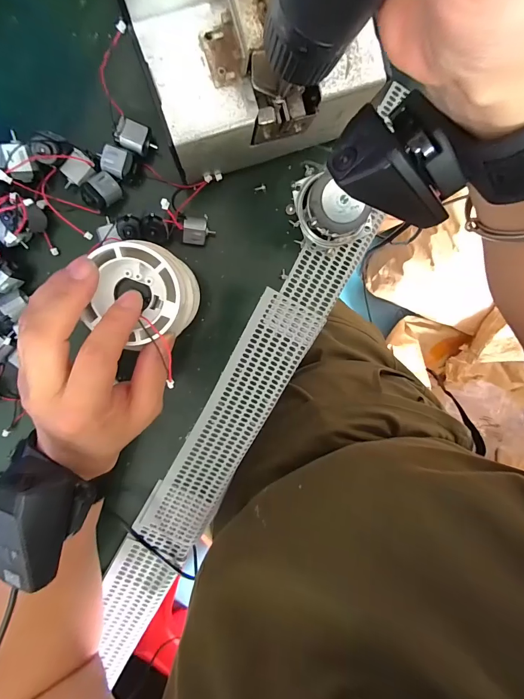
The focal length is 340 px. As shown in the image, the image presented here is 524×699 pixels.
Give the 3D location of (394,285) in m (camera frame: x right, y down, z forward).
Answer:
(0.346, -0.167, 0.895)

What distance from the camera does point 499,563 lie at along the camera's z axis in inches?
5.90

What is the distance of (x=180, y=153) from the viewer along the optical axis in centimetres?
19.1

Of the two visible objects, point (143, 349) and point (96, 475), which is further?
point (96, 475)

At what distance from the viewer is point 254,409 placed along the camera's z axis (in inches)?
11.40

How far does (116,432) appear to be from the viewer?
0.20m

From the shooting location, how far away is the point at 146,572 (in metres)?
0.30

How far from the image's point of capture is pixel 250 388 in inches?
11.28

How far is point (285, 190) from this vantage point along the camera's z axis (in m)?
0.26

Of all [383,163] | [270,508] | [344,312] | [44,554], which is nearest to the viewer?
[383,163]

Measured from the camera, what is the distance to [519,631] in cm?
13.2

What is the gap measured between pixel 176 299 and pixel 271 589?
0.581ft

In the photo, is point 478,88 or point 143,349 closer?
point 478,88

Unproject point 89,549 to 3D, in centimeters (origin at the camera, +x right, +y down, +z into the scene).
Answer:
(-13.1, 15.3, 26.5)

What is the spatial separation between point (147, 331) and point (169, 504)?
0.18m

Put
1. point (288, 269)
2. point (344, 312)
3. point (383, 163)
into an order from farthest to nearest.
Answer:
point (344, 312) > point (288, 269) > point (383, 163)

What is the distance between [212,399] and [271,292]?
10.0cm

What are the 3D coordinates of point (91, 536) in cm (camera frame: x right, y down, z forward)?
(-13.1, 14.3, 26.6)

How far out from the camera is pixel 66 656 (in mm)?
251

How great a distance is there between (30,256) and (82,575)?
9.33 inches

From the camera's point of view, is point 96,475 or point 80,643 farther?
point 80,643

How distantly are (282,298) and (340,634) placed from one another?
0.696 ft

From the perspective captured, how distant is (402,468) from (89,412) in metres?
0.19
